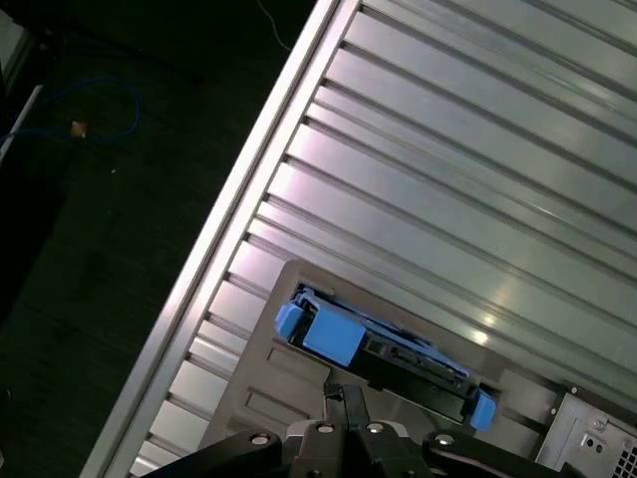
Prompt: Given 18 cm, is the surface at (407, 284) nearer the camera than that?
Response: No.

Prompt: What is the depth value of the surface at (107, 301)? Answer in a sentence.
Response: Relative to the camera, the surface at (107, 301) sits at a depth of 114.7 cm.

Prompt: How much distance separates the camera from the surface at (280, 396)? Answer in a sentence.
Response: The depth at the surface at (280, 396) is 34.4 cm.

